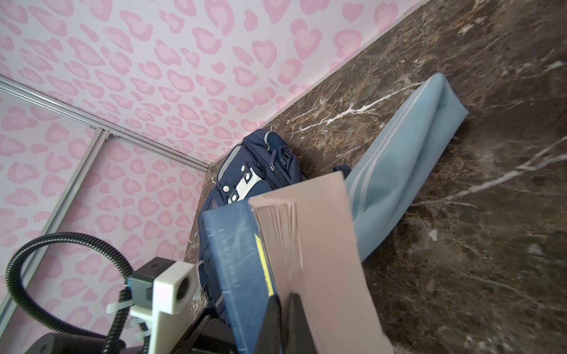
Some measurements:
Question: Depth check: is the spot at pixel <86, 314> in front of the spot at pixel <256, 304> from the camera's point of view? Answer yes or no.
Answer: no

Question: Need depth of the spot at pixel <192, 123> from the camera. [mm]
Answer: 716 millimeters, roughly.

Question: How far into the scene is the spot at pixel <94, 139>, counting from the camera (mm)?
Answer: The spot at pixel <94, 139> sits about 719 millimeters away.

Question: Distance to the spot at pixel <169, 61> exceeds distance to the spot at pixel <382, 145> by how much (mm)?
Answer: by 276 millimeters

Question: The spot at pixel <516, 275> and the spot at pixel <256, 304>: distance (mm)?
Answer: It comes to 220 millimeters.

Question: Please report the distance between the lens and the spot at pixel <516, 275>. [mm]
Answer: It's roughly 166 millimeters from the lens.

